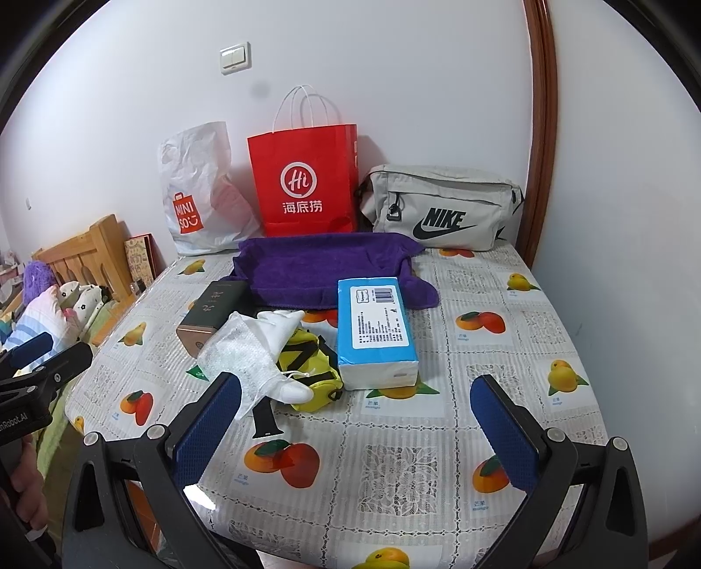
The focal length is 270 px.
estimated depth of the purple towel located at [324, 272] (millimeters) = 525
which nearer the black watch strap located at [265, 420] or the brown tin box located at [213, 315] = black watch strap
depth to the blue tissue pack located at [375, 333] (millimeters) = 315
